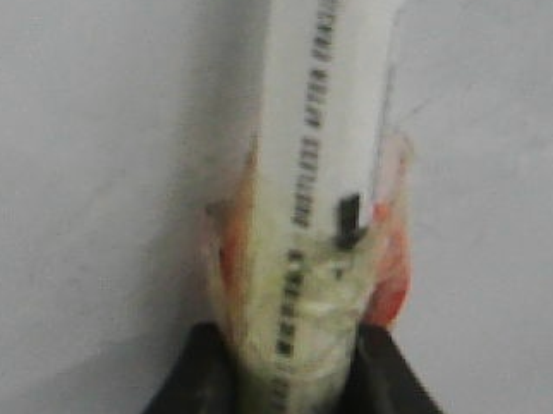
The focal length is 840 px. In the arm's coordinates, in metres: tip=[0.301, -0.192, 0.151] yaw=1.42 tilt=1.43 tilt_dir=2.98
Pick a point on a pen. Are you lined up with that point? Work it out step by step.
Pen: at (342, 26)
Where the gripper would land if lowered straight down: (288, 387)
Offset right in the picture ≈ -0.003 m
Offset up in the picture ≈ -0.002 m
Picture right, in the arm's axes = (cos(yaw), sin(yaw)) = (cos(1.42), sin(1.42)) = (0.150, 0.989)
Picture up, in the arm's axes = (-sin(yaw), cos(yaw)) = (-0.989, 0.150)
Move = offset right × picture right + offset up × picture up = -0.003 × (0.150, 0.989) + (-0.002) × (-0.989, 0.150) = (0.002, -0.003) m
Goal = tip + move = (0.301, -0.192) + (0.002, -0.003) = (0.303, -0.195) m
Distance to move = √(0.002² + (-0.003)²) = 0.004 m
Lined up (within 0.02 m)? 0.004 < 0.02, so yes
